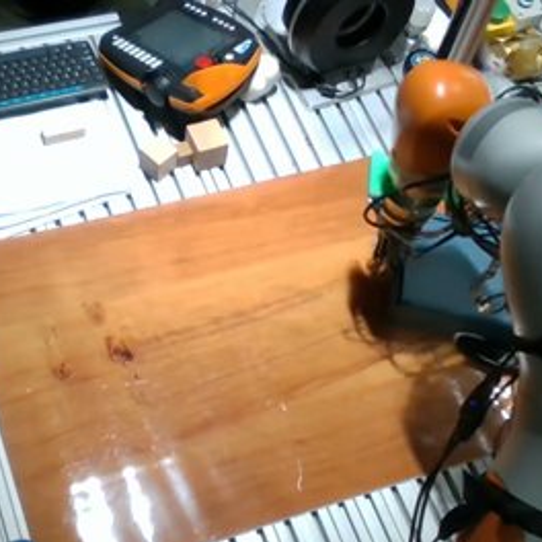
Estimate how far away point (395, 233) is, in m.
1.44
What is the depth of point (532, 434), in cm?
94.7
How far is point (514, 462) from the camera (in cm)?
96.3
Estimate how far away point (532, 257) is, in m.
0.87
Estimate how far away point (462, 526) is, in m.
1.00
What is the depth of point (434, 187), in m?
1.30
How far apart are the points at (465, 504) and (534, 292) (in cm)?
25.8
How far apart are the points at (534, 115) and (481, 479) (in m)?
0.40
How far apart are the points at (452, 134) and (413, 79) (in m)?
0.09
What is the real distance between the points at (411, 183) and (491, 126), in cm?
26.8
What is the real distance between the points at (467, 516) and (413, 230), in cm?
56.7
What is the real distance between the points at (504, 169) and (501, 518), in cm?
37.5
